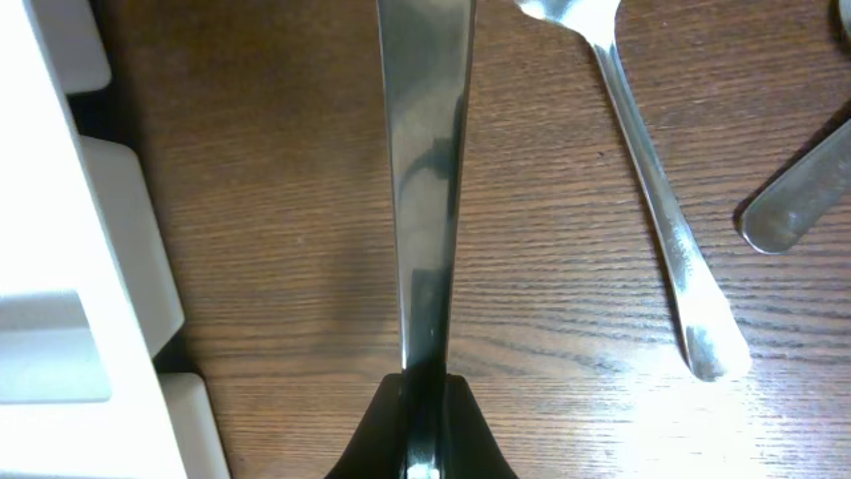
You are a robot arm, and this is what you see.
up or down in the picture so the gripper points at the spoon at pixel (787, 208)
Up
From the wrist camera view, is the spoon at pixel (787, 208) on the gripper's left side?
No
What forward distance along the approach axis separates the fingertips from the spoon at pixel (787, 208)?
2.2 in
